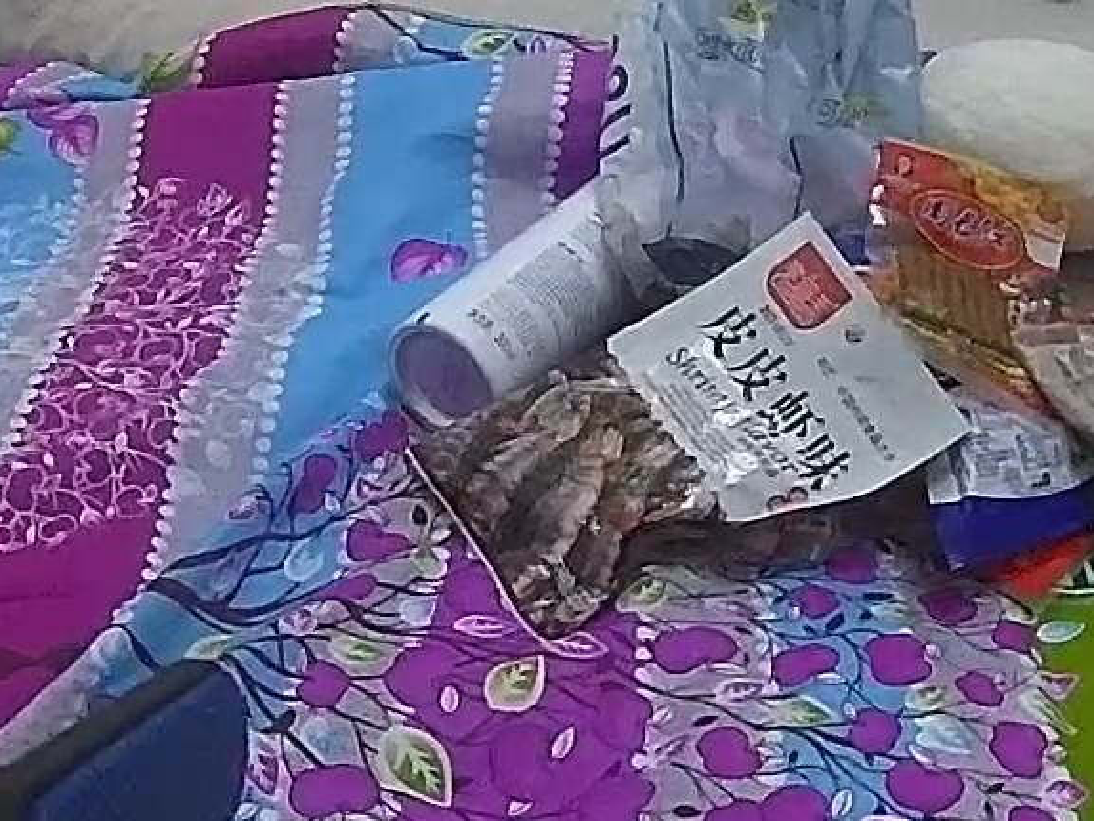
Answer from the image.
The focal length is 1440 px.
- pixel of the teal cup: teal cup not visible
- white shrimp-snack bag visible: YES
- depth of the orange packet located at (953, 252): 61.8 cm
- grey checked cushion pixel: can't see any grey checked cushion
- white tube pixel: (514, 310)
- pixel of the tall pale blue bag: (772, 41)
